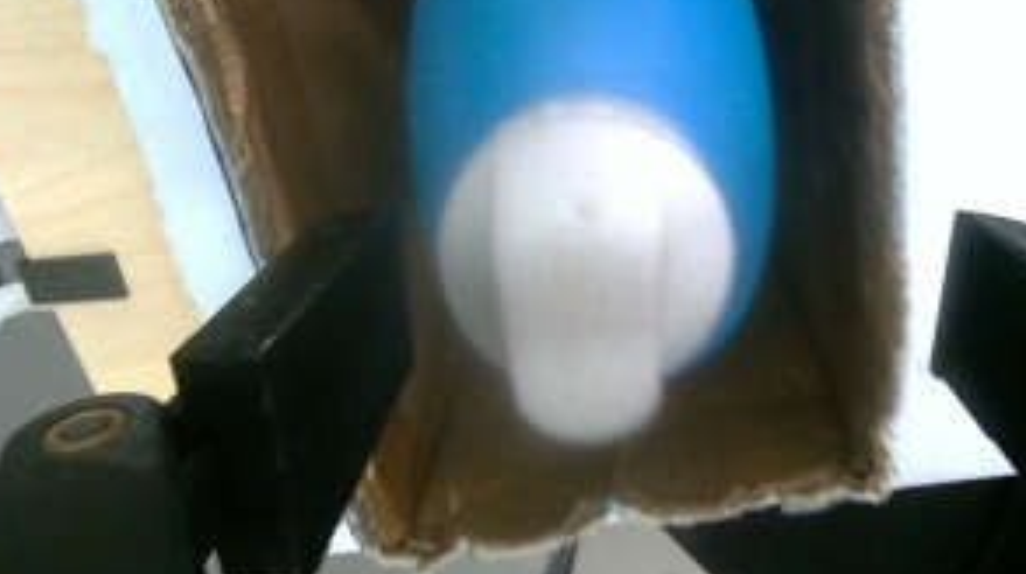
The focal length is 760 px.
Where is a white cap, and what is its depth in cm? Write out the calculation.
Position in the image: (586, 229)
Opposite edges: (491, 357), (691, 157)
Span in the image = √((691 − 491)² + (357 − 157)²) = 283 px
Real span ≈ 3.0 cm
Depth = focal length × real span ÷ span in the image = 760 × 3.0 ÷ 283 = 8.1 cm
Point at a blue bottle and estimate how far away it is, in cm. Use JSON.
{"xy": [590, 117], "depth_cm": 7.9}
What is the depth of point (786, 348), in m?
0.15
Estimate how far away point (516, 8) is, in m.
0.08
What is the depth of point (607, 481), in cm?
14.1
